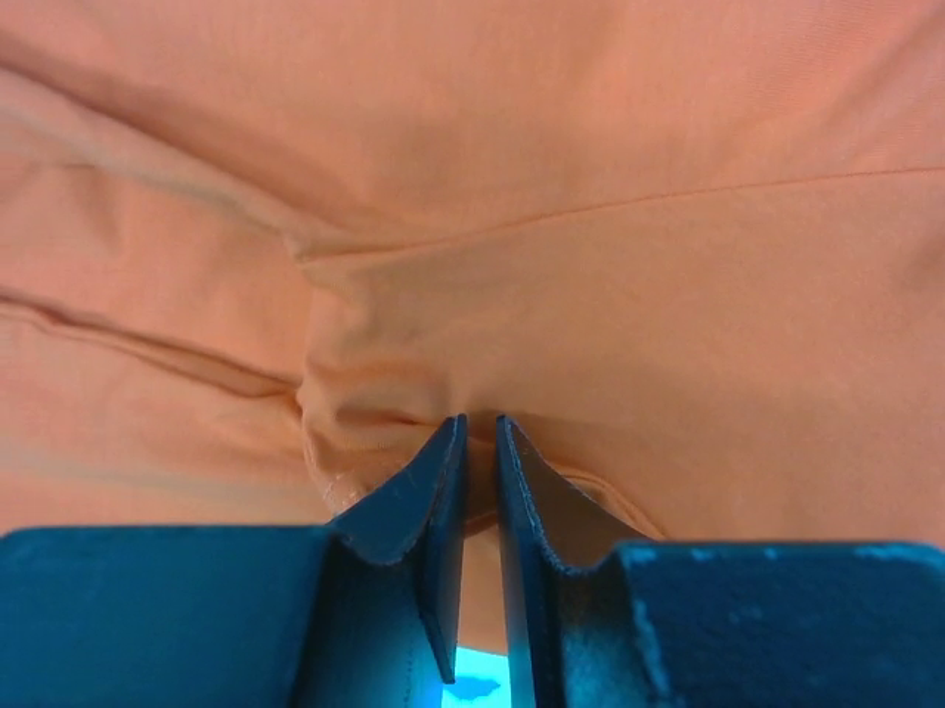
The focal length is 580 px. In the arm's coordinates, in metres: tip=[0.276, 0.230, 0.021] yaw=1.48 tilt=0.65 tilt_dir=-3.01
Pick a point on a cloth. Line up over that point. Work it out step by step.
Cloth: pixel (306, 232)
Spot straight below the gripper: (478, 432)
Error right in the image ≈ -0.045 m
Error up in the image ≈ 0.050 m
Image right, in the arm's axes = (cos(yaw), sin(yaw)) = (cos(1.48), sin(1.48)) = (0.091, 0.996)
Image up, in the arm's axes = (-sin(yaw), cos(yaw)) = (-0.996, 0.091)
Move = error right · image right + error up · image up = -0.045 · (0.091, 0.996) + 0.050 · (-0.996, 0.091) = (-0.054, -0.040) m
New position = tip + move = (0.276, 0.230) + (-0.054, -0.040) = (0.222, 0.190) m
Distance to move = √((-0.054)² + (-0.040)²) = 0.067 m
Lined up before moving (within 0.02 m)? 0.067 ≥ 0.02, so no
